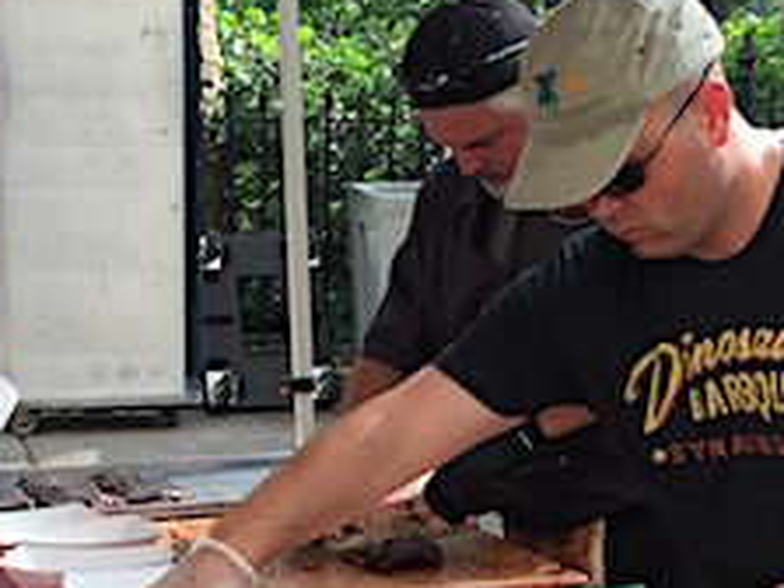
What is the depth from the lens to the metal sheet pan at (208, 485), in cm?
416.0
